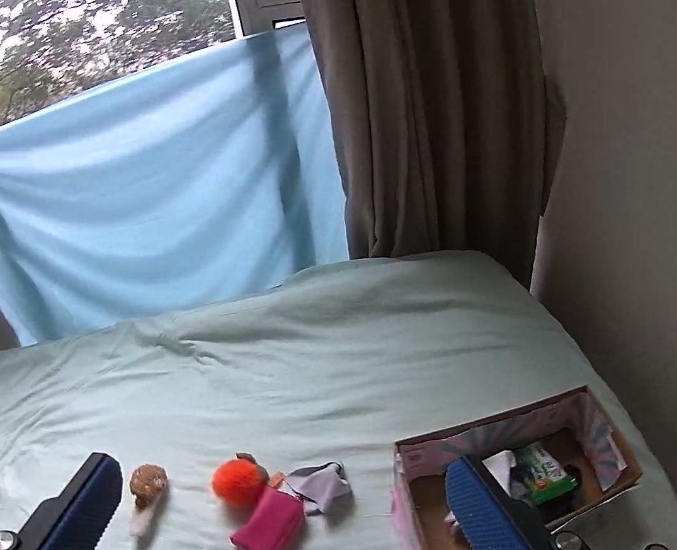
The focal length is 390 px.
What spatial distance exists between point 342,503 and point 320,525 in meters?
0.045

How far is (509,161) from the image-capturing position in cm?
94.1

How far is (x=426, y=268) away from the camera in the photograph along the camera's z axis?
0.865m

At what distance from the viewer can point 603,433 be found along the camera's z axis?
424mm

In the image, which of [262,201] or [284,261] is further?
[284,261]

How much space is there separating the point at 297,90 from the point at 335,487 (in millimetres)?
915

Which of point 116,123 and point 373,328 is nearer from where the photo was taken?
point 373,328

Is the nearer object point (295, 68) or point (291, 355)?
point (291, 355)

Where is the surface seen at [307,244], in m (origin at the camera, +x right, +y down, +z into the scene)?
(-0.093, -0.093, 1.167)

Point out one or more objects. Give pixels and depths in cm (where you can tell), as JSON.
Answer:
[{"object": "window", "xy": [91, 12]}, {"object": "bed", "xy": [342, 359], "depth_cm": 71.2}]

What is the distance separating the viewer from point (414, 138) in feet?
2.767

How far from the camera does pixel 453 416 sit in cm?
58.2

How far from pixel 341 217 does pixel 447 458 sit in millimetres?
790

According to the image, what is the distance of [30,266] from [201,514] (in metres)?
1.014

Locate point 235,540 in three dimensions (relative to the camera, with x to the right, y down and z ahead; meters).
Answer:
(-0.124, 0.336, 0.396)

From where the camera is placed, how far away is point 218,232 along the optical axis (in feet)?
3.544

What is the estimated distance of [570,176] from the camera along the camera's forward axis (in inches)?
32.28

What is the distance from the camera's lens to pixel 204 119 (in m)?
0.923
